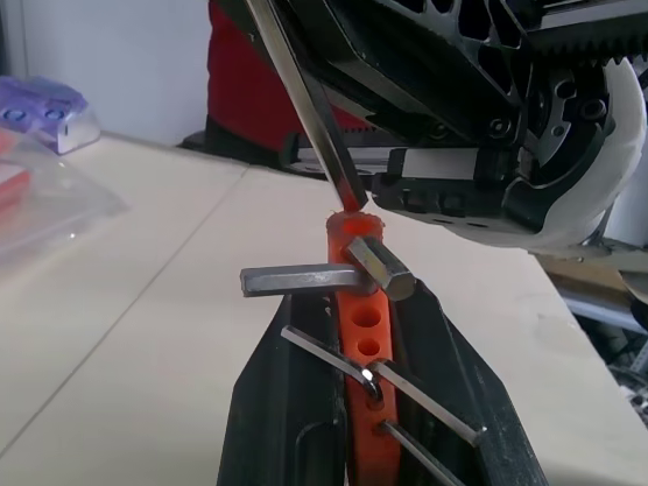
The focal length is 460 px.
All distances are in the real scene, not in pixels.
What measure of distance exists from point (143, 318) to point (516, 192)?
0.907 ft

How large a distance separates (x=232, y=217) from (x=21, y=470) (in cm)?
30.8

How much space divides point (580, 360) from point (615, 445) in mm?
93

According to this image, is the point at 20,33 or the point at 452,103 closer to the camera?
the point at 452,103

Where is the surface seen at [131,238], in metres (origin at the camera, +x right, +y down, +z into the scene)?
(-0.169, -0.004, 0.396)

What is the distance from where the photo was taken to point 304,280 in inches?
2.77

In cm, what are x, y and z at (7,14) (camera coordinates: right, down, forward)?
(-55.7, -40.3, 78.0)

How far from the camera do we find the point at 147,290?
13.30 inches

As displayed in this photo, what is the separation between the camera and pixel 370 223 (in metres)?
0.08

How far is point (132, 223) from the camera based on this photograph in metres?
0.42

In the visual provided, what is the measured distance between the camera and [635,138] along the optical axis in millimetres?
101

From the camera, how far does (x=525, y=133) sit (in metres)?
0.10

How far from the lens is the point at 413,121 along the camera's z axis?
0.10m

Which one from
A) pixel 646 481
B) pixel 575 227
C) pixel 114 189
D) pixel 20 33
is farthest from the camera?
pixel 20 33

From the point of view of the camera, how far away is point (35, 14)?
0.83 metres

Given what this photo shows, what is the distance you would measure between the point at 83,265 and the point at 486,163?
334 millimetres

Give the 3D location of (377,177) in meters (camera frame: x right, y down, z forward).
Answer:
(0.013, -0.016, 0.114)

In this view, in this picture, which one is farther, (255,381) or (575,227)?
(575,227)

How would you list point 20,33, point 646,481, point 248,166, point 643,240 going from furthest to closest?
point 20,33 → point 248,166 → point 646,481 → point 643,240

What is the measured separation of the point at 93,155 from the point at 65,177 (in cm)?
16.2

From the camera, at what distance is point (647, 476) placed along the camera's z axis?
28.4cm

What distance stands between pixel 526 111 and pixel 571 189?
0.02m

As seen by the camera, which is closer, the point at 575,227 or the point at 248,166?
the point at 575,227
